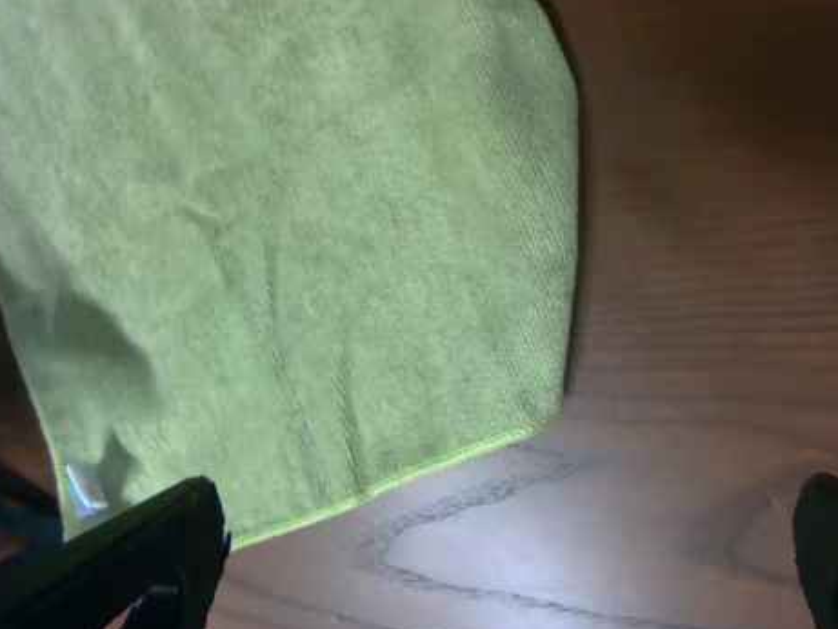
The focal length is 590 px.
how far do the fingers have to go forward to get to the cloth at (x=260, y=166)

Approximately 178mm.

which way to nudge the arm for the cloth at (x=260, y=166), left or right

Left.

